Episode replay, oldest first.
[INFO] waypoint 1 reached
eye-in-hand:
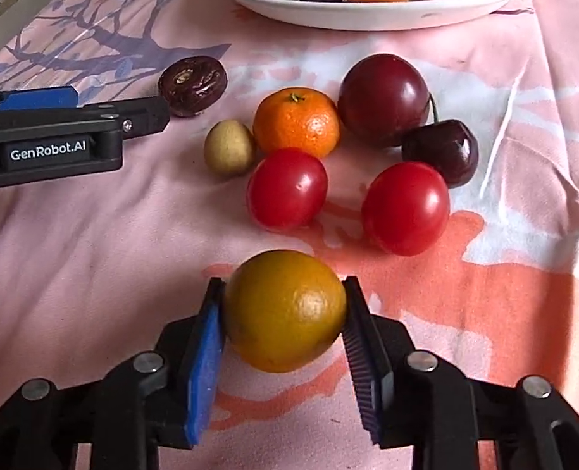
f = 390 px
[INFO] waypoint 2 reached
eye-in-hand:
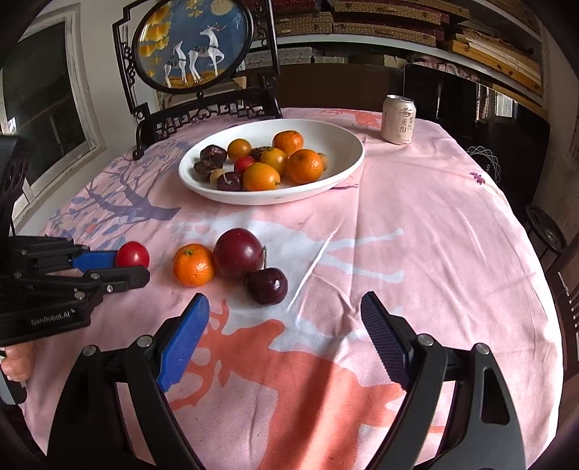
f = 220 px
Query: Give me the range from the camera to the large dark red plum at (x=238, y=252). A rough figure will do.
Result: 158mm
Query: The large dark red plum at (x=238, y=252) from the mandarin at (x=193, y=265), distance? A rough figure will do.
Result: 37mm
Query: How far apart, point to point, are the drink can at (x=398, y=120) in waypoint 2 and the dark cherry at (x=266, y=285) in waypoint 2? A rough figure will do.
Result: 368mm
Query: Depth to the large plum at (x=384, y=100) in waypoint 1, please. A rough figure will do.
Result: 144mm
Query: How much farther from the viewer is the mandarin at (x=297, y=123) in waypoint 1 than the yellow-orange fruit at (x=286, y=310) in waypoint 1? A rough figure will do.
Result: 51mm
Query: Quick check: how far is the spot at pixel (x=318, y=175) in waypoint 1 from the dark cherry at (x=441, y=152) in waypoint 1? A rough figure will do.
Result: 47mm
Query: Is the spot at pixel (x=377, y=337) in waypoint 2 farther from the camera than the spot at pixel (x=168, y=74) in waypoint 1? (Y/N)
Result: N
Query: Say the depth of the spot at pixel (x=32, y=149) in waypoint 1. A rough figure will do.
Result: 107mm
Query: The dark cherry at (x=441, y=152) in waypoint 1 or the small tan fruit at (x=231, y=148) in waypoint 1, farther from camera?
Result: The small tan fruit
